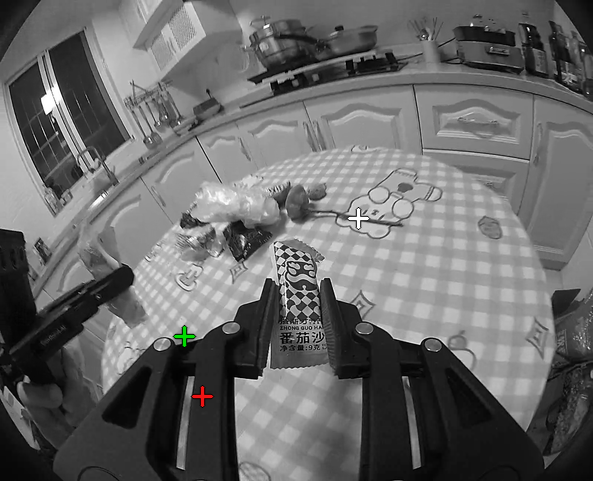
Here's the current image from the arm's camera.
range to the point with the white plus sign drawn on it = 24.6 cm.
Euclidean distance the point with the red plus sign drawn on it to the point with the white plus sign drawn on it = 22.7 cm.
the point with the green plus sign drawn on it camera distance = 19.9 cm.
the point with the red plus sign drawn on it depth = 4.5 cm.
